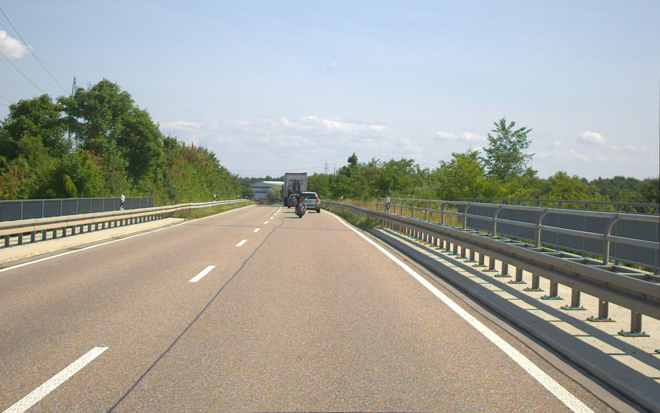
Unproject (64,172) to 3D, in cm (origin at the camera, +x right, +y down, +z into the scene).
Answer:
(-1318, -147, 5892)

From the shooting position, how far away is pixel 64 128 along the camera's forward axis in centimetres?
7240

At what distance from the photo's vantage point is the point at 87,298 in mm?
15856

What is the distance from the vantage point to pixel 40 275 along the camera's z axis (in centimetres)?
1947

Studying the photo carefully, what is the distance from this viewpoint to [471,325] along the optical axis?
12973 mm

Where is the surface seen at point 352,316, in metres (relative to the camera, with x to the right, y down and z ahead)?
(0.29, 1.33, 13.76)

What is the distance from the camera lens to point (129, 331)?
488 inches

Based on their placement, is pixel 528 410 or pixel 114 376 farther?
pixel 114 376

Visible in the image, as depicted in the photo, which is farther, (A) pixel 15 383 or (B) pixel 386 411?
(A) pixel 15 383

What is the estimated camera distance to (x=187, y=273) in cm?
2013

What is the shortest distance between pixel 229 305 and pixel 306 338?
3.38 metres

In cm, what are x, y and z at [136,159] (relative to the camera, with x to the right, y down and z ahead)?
(-1133, -254, 6963)

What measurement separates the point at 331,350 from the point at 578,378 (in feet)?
8.40

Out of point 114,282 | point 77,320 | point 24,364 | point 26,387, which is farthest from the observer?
point 114,282

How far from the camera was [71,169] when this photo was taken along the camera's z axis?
5908 cm

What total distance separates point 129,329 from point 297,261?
11.0 metres

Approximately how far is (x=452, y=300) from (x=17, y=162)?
59.5 meters

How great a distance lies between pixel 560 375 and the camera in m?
9.56

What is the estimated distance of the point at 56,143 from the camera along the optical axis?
218 ft

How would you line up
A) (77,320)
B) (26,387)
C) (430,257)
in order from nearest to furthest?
(26,387)
(77,320)
(430,257)

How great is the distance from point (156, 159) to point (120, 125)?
5.90m

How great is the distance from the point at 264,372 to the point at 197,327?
3319mm
